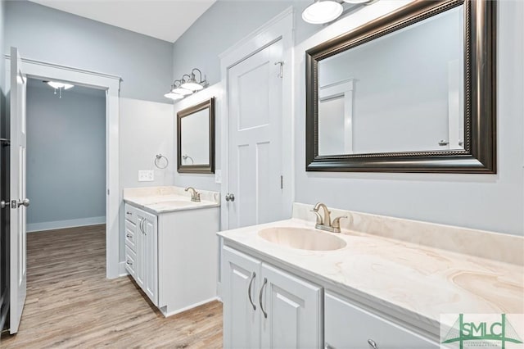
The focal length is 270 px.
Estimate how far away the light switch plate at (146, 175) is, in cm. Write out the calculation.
Edge pixels: (138, 175), (154, 175)
Physical span ≈ 19.1 cm
Apparent span = 154 − 138 = 16 px
Distance = focal length × physical span / apparent span = 270 × 19.1 / 16 = 322.3 cm
